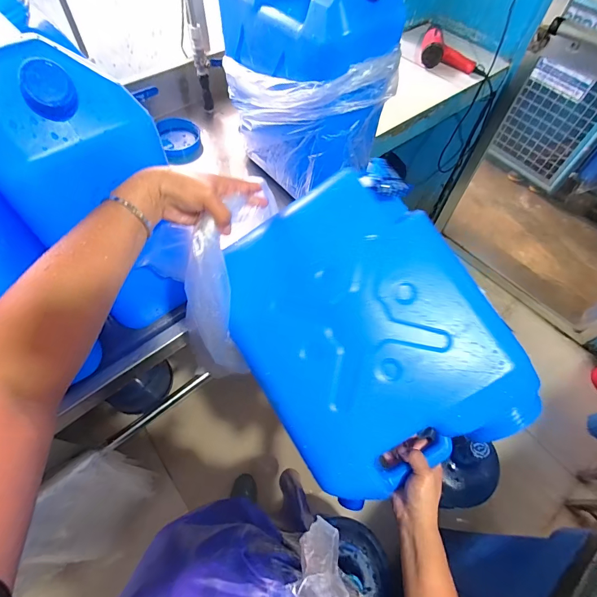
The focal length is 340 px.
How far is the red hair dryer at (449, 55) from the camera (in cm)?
119.0
